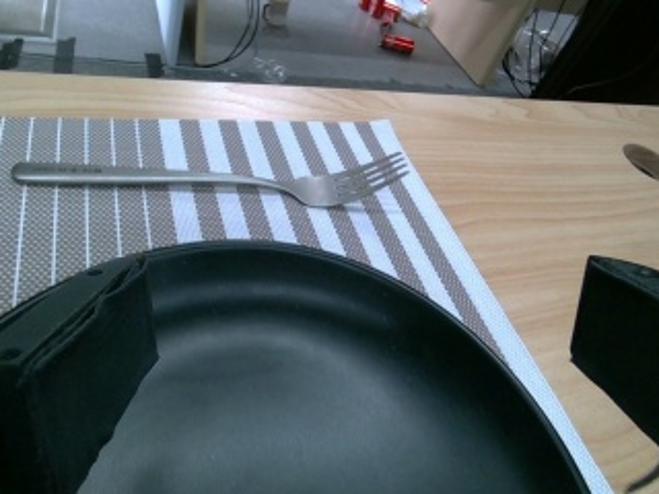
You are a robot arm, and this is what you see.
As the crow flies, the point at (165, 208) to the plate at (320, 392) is 11.5cm.
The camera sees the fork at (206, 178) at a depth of 22.8cm.
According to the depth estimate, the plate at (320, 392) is 16.7cm from the camera.
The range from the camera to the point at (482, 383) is 17.0cm.
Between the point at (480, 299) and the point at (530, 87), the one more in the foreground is the point at (480, 299).
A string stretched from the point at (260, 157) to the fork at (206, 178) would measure 3.9cm.
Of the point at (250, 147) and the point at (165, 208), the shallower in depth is the point at (165, 208).
